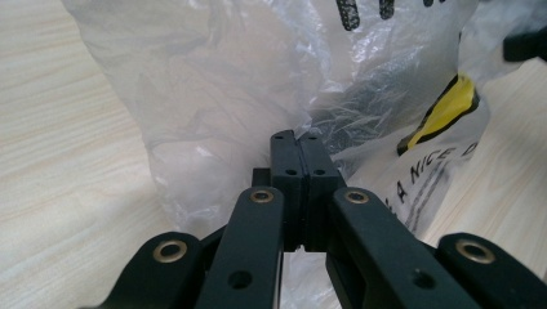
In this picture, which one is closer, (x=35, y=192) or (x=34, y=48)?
(x=35, y=192)

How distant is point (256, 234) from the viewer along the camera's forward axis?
0.061 metres

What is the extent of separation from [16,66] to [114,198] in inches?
5.79

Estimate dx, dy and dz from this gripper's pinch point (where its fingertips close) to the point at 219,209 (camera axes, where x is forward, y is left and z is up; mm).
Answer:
(69, 44, -33)

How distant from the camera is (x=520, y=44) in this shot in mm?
223

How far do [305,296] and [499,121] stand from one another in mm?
321

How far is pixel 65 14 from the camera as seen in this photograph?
0.872ft

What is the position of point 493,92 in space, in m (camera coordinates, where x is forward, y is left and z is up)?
(0.364, -0.288, 0.083)

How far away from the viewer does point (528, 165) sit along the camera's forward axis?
29.7 centimetres

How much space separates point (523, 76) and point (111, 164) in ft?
1.765

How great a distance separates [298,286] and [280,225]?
0.432 feet

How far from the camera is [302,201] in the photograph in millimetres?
87

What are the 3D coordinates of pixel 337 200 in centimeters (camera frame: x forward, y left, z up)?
(7.5, -1.7, -1.2)

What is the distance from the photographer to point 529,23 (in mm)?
213

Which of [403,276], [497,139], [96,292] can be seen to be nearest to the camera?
[403,276]

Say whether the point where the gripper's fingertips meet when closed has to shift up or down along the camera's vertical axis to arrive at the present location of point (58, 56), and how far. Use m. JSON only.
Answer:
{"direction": "up", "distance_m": 0.086}

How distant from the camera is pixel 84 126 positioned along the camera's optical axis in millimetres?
205

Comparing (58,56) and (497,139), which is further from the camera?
(497,139)

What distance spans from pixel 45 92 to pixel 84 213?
111 millimetres

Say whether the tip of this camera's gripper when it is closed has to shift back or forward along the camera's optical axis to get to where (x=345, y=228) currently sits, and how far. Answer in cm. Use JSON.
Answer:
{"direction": "back", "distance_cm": 4.4}

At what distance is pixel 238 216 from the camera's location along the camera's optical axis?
0.221 feet

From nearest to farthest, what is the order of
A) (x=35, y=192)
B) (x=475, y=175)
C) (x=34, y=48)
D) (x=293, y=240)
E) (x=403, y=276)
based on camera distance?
1. (x=403, y=276)
2. (x=293, y=240)
3. (x=35, y=192)
4. (x=34, y=48)
5. (x=475, y=175)

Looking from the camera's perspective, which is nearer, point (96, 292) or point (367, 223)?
point (367, 223)

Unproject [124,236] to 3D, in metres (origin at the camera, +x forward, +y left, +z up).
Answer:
(0.171, 0.092, -0.050)

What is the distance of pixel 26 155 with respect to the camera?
0.185 meters

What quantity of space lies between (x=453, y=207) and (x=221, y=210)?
0.200m

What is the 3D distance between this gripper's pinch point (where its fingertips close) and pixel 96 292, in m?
0.136
